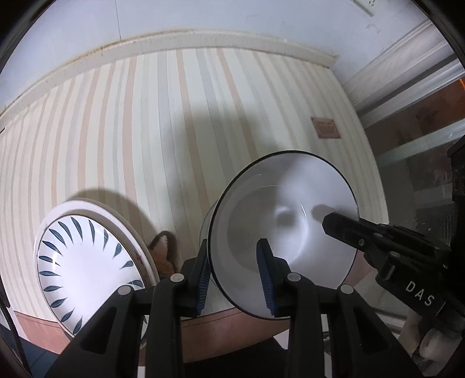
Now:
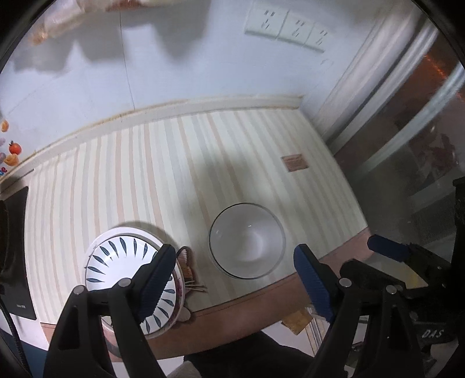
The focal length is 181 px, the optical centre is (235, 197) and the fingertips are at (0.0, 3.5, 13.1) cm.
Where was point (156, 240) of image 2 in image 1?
[119, 224]
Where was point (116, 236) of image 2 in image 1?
[67, 215]
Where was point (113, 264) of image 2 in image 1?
[68, 253]
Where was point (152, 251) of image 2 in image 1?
[114, 242]
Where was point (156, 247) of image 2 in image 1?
[118, 235]
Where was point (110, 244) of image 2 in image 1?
[62, 225]
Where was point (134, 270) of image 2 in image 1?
[94, 265]
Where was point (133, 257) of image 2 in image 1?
[91, 246]
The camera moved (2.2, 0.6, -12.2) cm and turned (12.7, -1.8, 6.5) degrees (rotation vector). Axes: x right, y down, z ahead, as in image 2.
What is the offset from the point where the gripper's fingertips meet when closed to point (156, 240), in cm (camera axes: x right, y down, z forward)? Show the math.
In image 1: (119, 224)
Lens distortion: large, but it has little effect on this depth
With the camera's turn undone = (119, 224) rotated by (-12.7, 1.8, -6.5) degrees = (126, 280)
Parallax in y = 280 − 240 = 40 px
Pixels from centre = 280 − 197 = 83 px
Depth = (focal length × move down − pixels from centre × move ahead) / parallax = (181 × 0.6 − 83 × (-12.2)) / 40 = (108.6 − (-1012.6)) / 40 = 1121.2 / 40 = 28.0 cm
Right of the camera ≈ -13.4 cm
Down from the camera ≈ 7.2 cm
From the fingertips = (right, down, depth) − fingertips = (-13.4, 7.2, 28.0) − (0.0, 3.5, 13.1) = (-13.4, 3.7, 14.9) cm
If I closed now, would that point be between the fingertips? no
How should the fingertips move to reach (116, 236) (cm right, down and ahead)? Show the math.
In image 1: (67, 215)
Lens distortion: too large to triangulate
Depth by eye ≈ 25.5 cm
Right of the camera ≈ -20.3 cm
Down from the camera ≈ 6.6 cm
From the fingertips = (right, down, depth) − fingertips = (-20.3, 6.6, 25.5) − (0.0, 3.5, 13.1) = (-20.3, 3.1, 12.4) cm
If I closed now, would that point be between the fingertips? no
